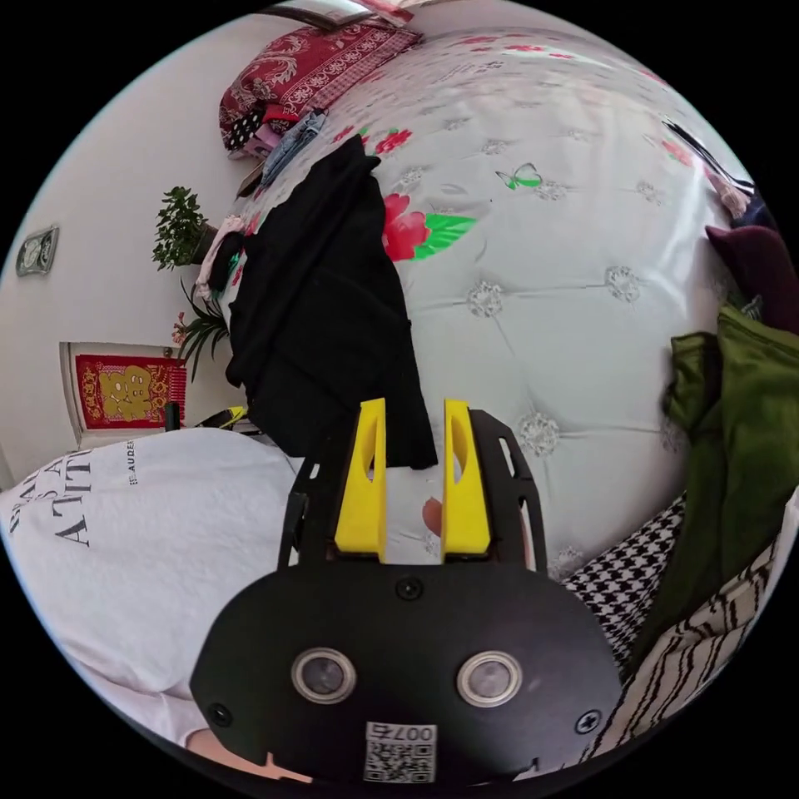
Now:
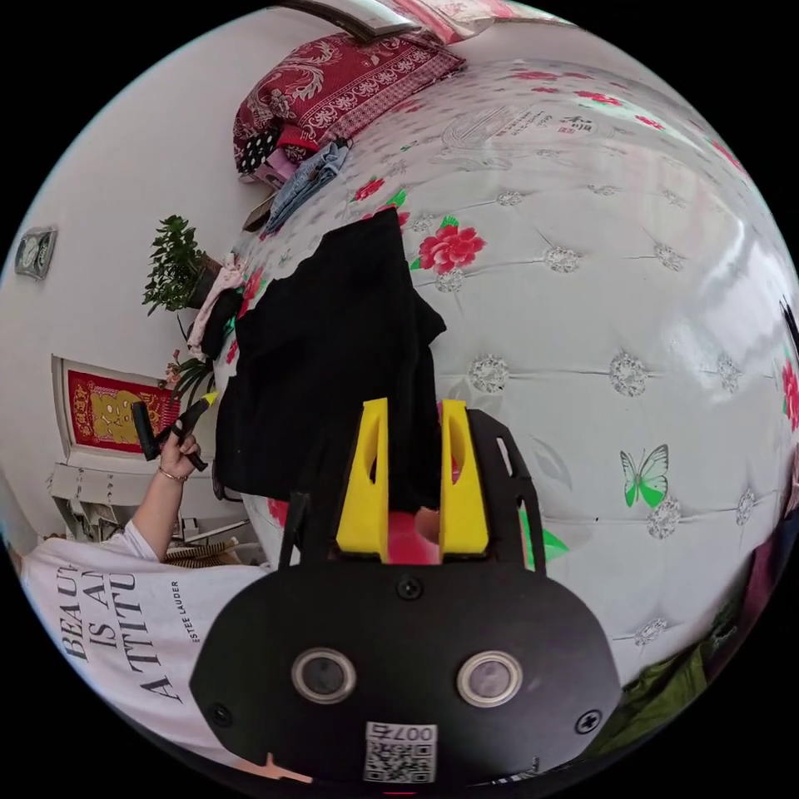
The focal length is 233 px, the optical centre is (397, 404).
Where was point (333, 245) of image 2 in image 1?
[319, 167]
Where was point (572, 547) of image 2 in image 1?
[482, 218]
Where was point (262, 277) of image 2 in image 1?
[261, 215]
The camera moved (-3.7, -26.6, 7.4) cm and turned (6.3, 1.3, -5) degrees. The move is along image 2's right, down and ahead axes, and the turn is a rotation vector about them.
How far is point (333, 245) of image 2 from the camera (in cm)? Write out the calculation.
Match in image 1: (319, 167)
Lens distortion: too large to triangulate
Depth ≈ 35.8 cm
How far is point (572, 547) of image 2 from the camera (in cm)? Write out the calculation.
Match in image 1: (482, 218)
Lens distortion: too large to triangulate
Depth ≈ 12.8 cm
